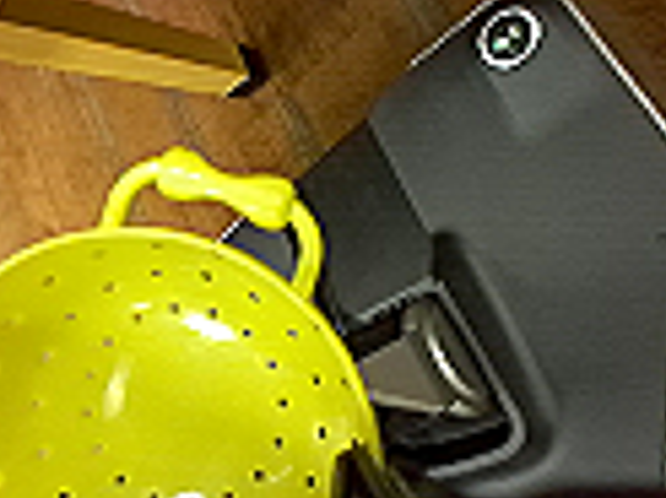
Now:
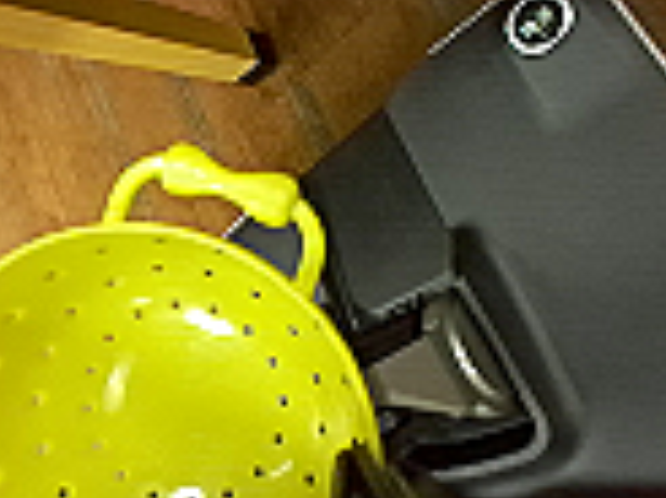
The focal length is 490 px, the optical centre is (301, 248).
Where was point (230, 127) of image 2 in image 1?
[223, 138]
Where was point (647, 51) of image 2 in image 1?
[609, 65]
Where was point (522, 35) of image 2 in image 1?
[494, 50]
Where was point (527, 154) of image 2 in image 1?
[501, 162]
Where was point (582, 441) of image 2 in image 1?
[555, 436]
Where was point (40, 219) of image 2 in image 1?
[35, 229]
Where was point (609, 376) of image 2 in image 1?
[580, 374]
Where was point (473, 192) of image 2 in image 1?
[451, 199]
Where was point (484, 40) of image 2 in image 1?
[459, 55]
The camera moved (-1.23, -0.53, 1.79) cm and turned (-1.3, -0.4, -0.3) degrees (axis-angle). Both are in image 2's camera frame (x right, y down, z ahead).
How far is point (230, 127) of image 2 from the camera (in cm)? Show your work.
In image 1: (223, 138)
Lens distortion: small
Corrected for the turn = (223, 138) rotated by (1.3, 0.4, 0.3) degrees = (227, 126)
Disparity in x = 227 − 230 = -3 px, too small to triangulate
Depth by eye ≈ 110.0 cm
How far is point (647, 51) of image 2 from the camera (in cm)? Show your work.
In image 1: (609, 65)
Lens distortion: small
Corrected for the turn = (609, 65) rotated by (1.3, 0.4, 0.3) degrees = (618, 53)
Disparity in x = 618 − 647 = -29 px
Pixels from centre = 618 − 301 = 317 px
Depth = (focal length × move right − pixels from centre × move ahead) / disparity = (490 × (-1.23) − 317 × 1.79) / (-29) = (-602.7 − 567.43) / (-29) = -1170.13 / (-29) = 40.3 cm
